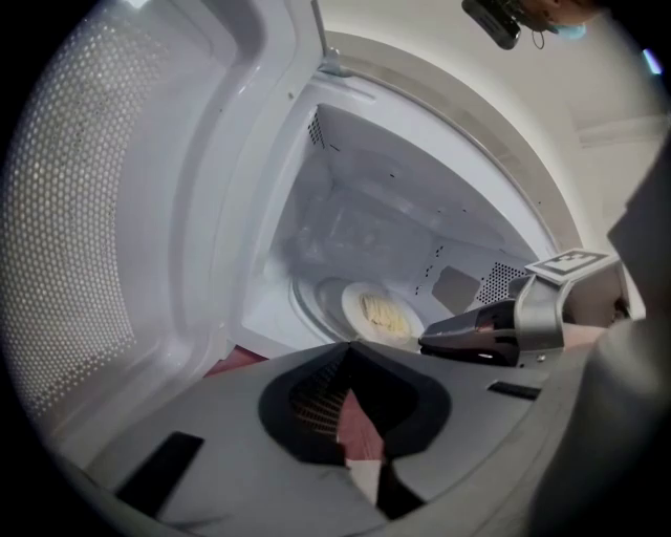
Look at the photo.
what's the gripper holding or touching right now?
looks like the edge of a white plate
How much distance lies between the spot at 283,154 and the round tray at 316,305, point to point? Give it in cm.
14.8
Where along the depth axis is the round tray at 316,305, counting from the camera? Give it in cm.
17.5
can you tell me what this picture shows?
a wrist or gripper camera view of an open white microwave, with a gripper reaching in by a white plate that has a pale yellowish block of food on it, and part of a person's head at the top right.
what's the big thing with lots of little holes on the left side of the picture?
it's the open door of a microwave.
